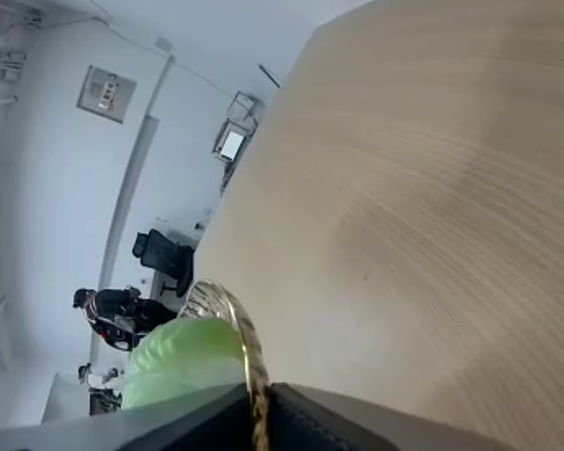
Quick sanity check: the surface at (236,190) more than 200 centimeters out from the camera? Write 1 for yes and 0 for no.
0

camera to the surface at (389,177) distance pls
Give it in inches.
Its depth is about 11.2 inches.

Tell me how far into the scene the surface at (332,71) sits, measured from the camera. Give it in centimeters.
That's 52.9 centimeters.

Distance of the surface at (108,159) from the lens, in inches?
About 94.5 inches from the camera.

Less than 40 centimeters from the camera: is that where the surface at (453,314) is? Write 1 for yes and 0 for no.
1

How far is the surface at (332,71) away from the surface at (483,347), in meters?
I'd say 0.583 meters.

